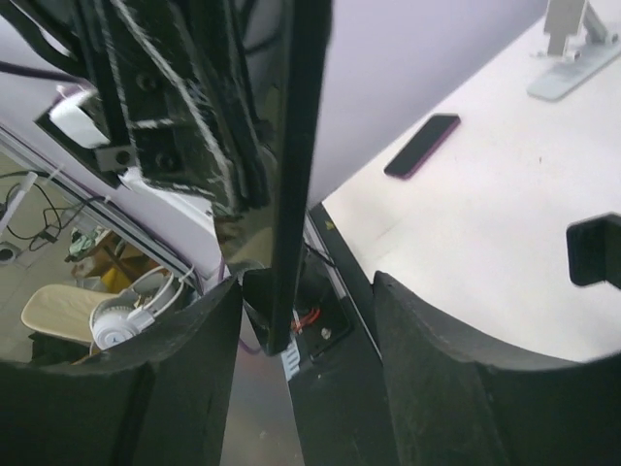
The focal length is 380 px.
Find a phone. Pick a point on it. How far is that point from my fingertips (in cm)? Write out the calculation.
Where the fingertips would meet: pixel (308, 282), depth ≈ 14.9 cm
Phone: pixel (439, 126), depth ≈ 66.3 cm
Ahead = object depth − fingertip depth = 66.3 − 14.9 = 51.4 cm
Right of the fingertips ≈ 22.5 cm
Down from the fingertips ≈ -21.3 cm
Straight-line distance = √(ahead² + right² + down²) = √(51.4² + 22.5² + (-21.3)²) = 60.0 cm
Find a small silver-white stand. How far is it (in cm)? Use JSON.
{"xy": [568, 15], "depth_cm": 49.0}
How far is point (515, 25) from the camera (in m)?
0.764
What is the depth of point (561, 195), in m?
0.427
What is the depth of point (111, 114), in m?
0.155
